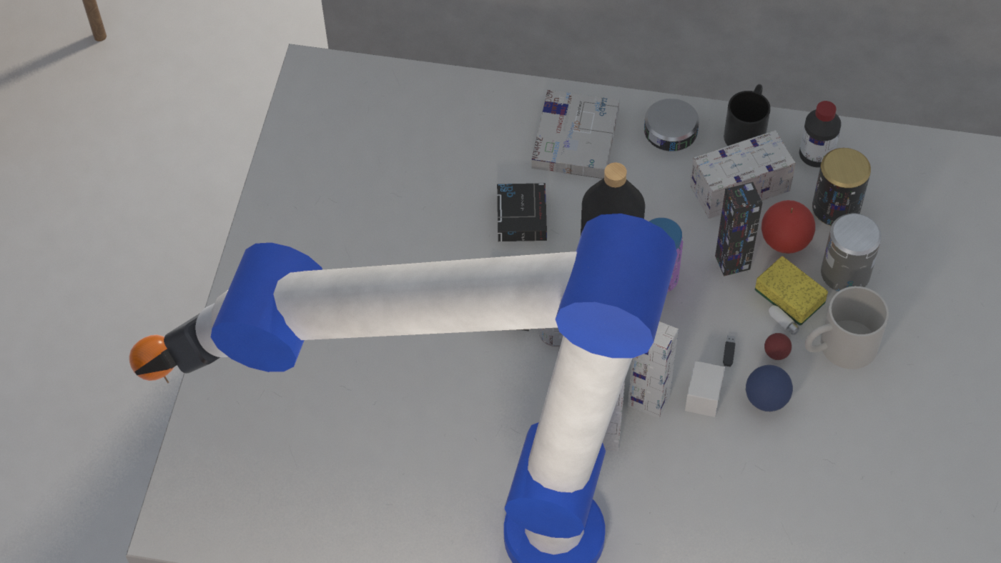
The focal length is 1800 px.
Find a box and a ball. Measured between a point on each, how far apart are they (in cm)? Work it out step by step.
Box: at (738, 228), depth ≈ 260.4 cm
Ball: at (768, 388), depth ≈ 252.8 cm
Offset across the image ≈ 22.8 cm
Depth offset = 260.4 - 252.8 = 7.6 cm
Straight-line distance = √(offset across the image² + depth offset²) = √(22.8² + 7.6²) = 24.0 cm
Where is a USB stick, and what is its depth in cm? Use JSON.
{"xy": [729, 351], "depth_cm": 262.3}
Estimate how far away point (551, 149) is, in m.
2.81
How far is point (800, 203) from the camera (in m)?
2.70
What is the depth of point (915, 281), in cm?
269.4
